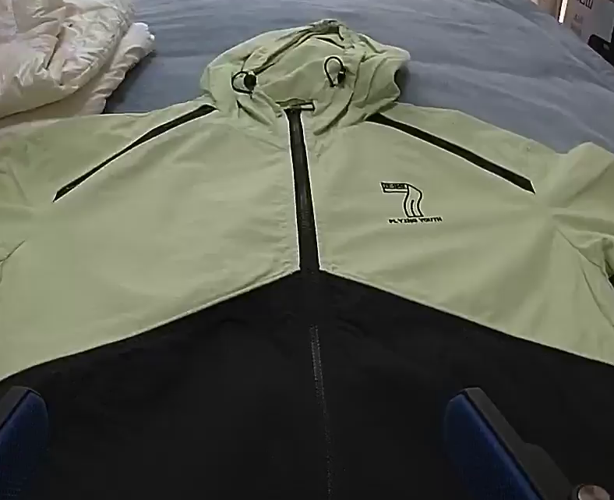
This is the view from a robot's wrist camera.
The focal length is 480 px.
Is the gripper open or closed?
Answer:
It is open.
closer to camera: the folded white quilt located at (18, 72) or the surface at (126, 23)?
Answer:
The folded white quilt located at (18, 72).
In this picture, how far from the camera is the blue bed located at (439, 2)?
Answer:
Approx. 84.5 cm.
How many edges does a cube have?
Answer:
A cube has 12 edges.
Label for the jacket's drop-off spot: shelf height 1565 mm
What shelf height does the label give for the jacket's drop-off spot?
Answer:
The label gives a shelf height of 1565 mm.
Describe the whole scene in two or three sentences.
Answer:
A light green and black hooded jacket is laid flat, front side up, on a bed with greyish-blue bedding. A rumpled cream-white quilt lies at the upper left. Two blue and black gripper fingers reach in from the bottom of the view.
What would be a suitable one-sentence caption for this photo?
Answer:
A hooded two-tone jacket lies spread out on a bed in front of a gripper.
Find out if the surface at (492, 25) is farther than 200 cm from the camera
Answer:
No.
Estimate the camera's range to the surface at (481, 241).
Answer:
Approx. 39.3 cm.
